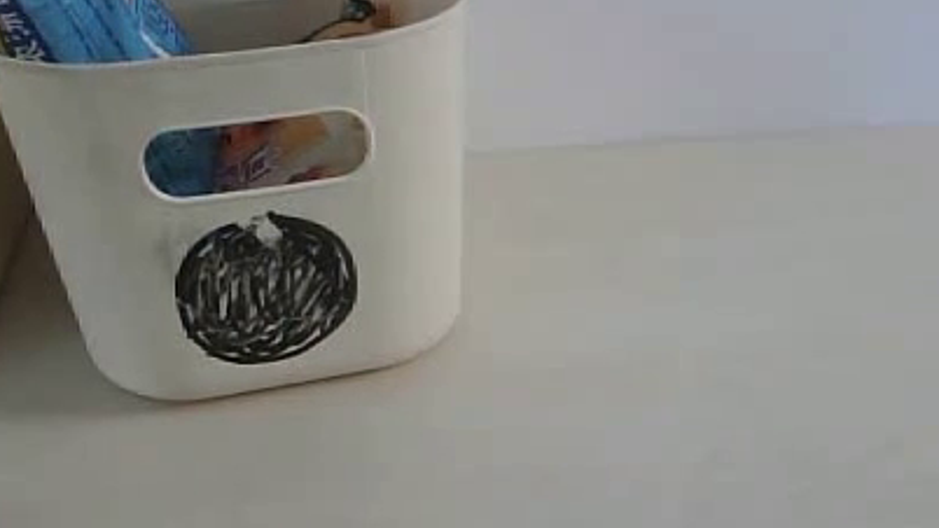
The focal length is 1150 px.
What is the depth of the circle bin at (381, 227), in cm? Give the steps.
True span ~ 15.5 cm
Edge pixels: (23, 161), (461, 135)
Span in the image = sqrt((461 - 23)**2 + (161 - 135)**2) = 439 px
Distance = focal length * true span / span in the image = 1150 * 15.5 / 439 = 40.6 cm
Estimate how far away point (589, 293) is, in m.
0.535
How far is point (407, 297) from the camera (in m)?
0.466
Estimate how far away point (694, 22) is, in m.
0.630
